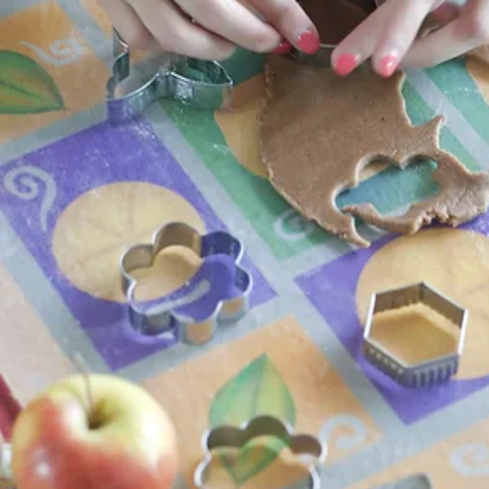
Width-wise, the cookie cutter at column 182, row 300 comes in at 2.3 in.
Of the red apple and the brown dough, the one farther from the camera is the brown dough.
